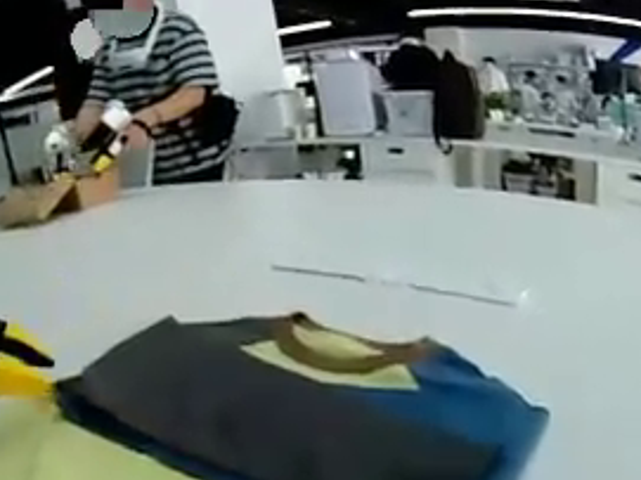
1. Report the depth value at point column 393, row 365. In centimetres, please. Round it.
36 centimetres.
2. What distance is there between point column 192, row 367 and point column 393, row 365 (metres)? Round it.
0.15 metres.
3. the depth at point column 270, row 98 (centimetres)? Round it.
279 centimetres.
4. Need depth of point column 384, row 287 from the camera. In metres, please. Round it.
0.53 metres.
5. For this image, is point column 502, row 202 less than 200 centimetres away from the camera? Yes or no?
Yes.
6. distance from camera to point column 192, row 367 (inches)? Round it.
15 inches.
